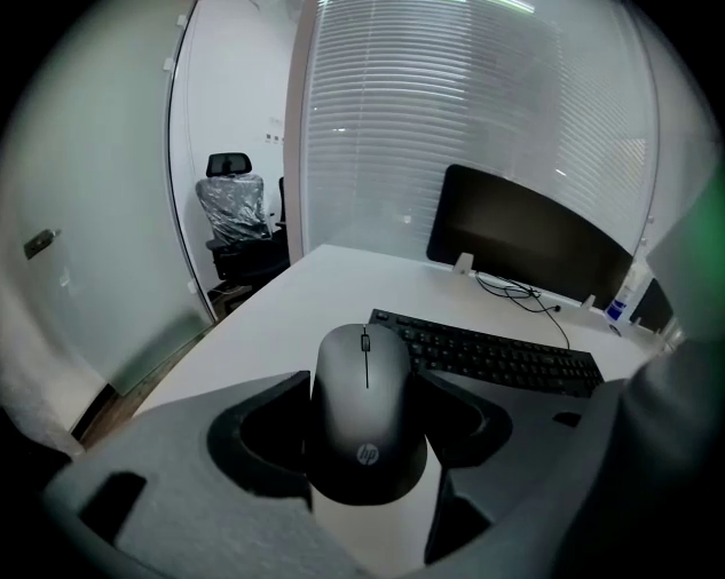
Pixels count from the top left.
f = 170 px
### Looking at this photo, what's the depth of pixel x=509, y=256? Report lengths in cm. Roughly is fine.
Depth: 36 cm.

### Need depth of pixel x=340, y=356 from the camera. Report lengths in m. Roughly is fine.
About 0.10 m from the camera.

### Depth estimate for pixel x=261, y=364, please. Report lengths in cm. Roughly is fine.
Approximately 18 cm.

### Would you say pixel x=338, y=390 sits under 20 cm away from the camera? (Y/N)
Y

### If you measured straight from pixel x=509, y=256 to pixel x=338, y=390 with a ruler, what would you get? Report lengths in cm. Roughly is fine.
Around 50 cm, point to point.

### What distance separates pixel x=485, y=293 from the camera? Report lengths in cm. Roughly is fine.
The camera is 36 cm from pixel x=485, y=293.

